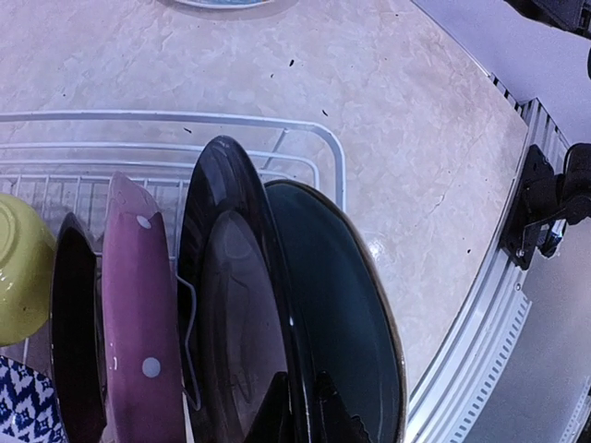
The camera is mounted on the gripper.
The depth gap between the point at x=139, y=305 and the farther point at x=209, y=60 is 19.8 cm.
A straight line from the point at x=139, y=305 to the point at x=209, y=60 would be 27.5 cm long.
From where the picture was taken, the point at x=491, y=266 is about 36.2 cm away.
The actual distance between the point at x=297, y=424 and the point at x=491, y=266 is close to 38.3 cm.
